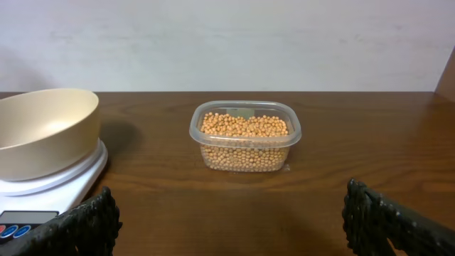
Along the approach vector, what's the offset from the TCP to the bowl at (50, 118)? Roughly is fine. 11 in.
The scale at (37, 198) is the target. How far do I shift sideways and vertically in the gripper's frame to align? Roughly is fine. Left: 9 in / down: 5 in.
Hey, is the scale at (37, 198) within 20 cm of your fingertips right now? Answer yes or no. No.
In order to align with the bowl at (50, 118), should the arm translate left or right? Left.
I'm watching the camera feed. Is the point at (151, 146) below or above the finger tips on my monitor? Above.
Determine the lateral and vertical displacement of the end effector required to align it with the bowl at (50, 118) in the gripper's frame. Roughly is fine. Left: 11 in / down: 3 in.
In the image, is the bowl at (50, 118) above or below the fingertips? Above.
